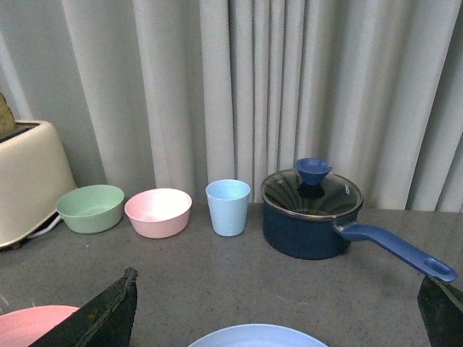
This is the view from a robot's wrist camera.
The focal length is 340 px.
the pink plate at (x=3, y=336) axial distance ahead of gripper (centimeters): 18
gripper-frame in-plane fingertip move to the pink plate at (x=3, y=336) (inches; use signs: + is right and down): -11, 10
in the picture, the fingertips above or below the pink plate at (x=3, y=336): above
